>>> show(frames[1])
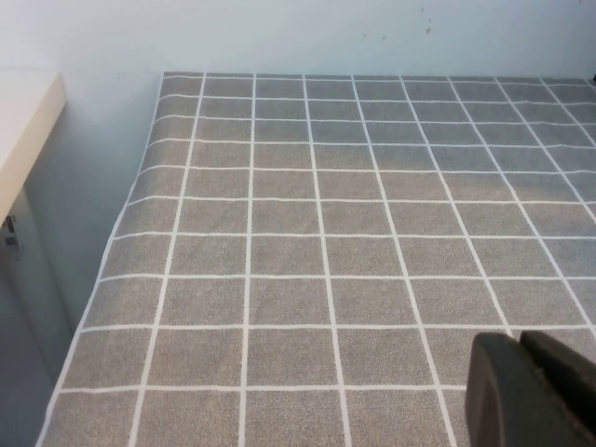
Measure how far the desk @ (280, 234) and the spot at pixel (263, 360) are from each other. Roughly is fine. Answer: ~106mm
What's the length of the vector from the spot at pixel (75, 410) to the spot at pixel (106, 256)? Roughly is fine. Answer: ~114mm
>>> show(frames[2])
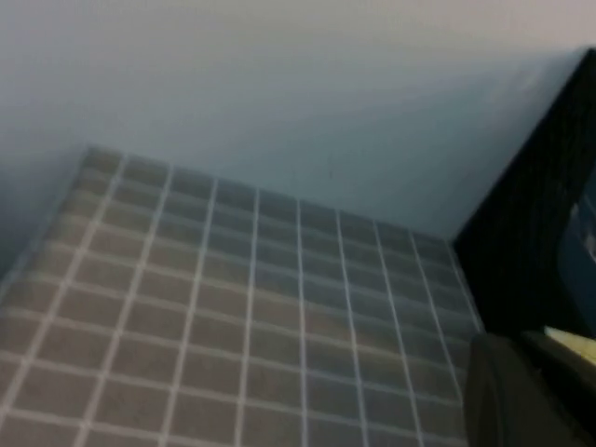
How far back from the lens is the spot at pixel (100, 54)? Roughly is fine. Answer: ~547mm
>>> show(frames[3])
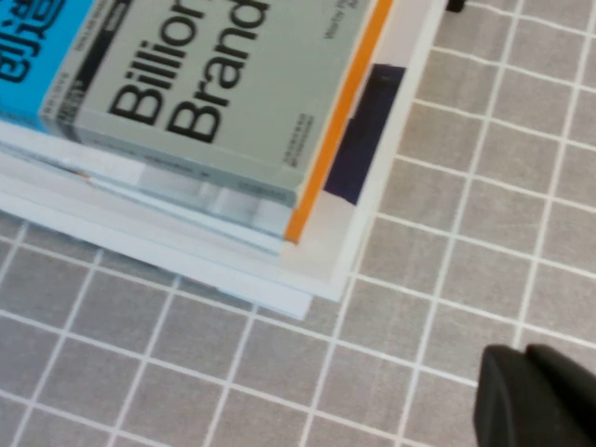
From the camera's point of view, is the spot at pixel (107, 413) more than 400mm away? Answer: no
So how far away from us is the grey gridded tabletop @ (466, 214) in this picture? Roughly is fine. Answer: ~337mm
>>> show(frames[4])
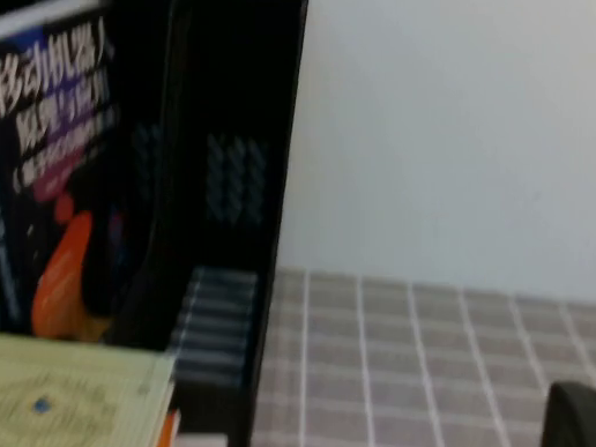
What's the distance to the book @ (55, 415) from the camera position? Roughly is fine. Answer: ~338mm
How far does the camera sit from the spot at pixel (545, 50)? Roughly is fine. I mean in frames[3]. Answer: ~365mm
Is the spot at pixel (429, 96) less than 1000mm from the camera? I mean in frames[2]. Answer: yes
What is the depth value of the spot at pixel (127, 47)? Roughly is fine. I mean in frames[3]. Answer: ~261mm
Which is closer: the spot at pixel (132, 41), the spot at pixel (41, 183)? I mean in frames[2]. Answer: the spot at pixel (132, 41)
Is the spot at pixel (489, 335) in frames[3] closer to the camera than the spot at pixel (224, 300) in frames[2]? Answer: yes
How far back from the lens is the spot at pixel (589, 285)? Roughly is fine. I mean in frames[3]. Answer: ~326mm
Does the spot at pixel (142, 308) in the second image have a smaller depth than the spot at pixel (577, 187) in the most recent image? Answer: yes
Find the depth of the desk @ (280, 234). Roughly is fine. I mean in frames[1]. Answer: ~385mm
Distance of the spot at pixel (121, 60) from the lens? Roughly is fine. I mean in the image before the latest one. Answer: ~260mm
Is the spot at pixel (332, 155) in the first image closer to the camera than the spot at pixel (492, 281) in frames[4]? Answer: yes
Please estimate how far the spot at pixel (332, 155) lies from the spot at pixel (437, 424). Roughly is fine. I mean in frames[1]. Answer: ~250mm
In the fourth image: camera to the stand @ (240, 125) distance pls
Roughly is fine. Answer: ~547mm
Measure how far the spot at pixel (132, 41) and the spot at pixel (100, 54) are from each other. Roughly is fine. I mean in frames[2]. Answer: ~34mm
